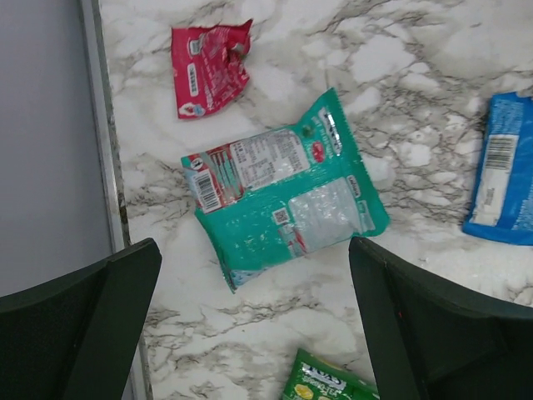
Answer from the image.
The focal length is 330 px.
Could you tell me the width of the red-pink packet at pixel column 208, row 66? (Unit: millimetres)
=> Maybe 69 mm.
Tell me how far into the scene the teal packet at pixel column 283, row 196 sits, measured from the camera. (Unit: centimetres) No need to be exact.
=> That's 28 cm.
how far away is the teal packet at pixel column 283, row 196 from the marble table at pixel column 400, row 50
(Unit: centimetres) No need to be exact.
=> They're about 18 cm apart.
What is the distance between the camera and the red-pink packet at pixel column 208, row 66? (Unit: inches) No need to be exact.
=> Somewhere near 12 in.
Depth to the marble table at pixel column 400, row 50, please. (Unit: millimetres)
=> The depth is 304 mm.
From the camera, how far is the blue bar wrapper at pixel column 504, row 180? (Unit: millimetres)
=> It's about 288 mm away.
